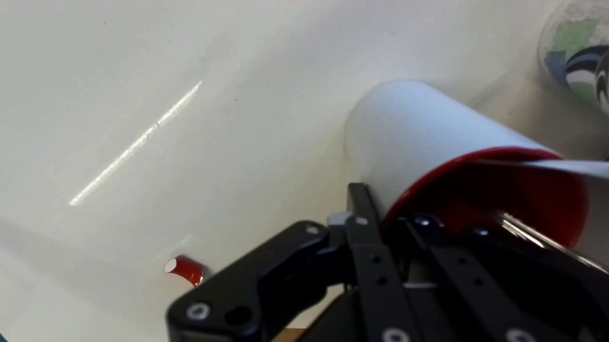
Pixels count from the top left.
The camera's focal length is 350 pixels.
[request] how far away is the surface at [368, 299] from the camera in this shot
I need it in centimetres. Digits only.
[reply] 8.0
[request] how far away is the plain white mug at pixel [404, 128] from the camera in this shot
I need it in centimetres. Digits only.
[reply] 16.0
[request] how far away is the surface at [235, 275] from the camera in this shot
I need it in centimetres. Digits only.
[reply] 9.7
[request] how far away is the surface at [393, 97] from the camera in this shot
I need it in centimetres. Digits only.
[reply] 19.5
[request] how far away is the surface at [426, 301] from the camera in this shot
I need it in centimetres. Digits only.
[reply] 9.0
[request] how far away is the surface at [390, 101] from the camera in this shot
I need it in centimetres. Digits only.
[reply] 19.3
